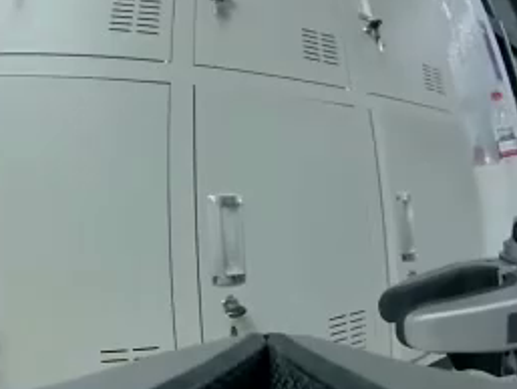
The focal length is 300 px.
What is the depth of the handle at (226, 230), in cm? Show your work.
Physical size ≈ 11.0 cm
Edges: (224, 193), (229, 284)
Size in the image = √((229 - 224)² + (284 - 193)²) = 91 px
Depth = focal length × physical size / size in the image = 300 × 11.0 / 91 = 36.3 cm
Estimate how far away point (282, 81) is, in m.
0.43
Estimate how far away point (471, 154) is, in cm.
59.4
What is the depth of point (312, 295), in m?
0.39
